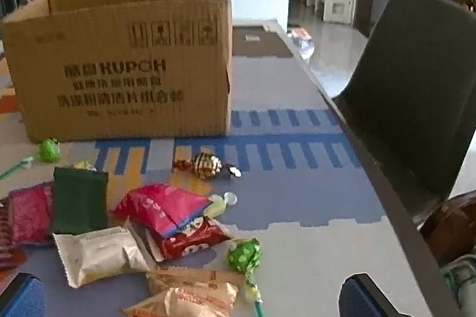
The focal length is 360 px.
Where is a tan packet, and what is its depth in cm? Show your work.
Pixel: (107, 252)
Edges: (99, 230), (109, 276)
Size in the image = √((109 − 99)² + (276 − 230)²) = 47 px
Physical size ≈ 3.3 cm
Depth = focal length × physical size / size in the image = 360 × 3.3 / 47 = 25.3 cm
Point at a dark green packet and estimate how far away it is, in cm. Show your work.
Pixel: (78, 205)
Edges: (52, 200), (106, 203)
Size in the image = √((106 − 52)² + (203 − 200)²) = 54 px
Physical size ≈ 4.7 cm
Depth = focal length × physical size / size in the image = 360 × 4.7 / 54 = 31.3 cm
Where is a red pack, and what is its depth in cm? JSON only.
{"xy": [163, 208], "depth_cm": 26.6}
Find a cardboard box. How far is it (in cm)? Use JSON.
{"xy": [111, 60], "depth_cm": 33.0}
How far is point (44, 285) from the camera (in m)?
0.247
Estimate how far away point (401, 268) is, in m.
0.242
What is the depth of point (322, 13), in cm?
336.7
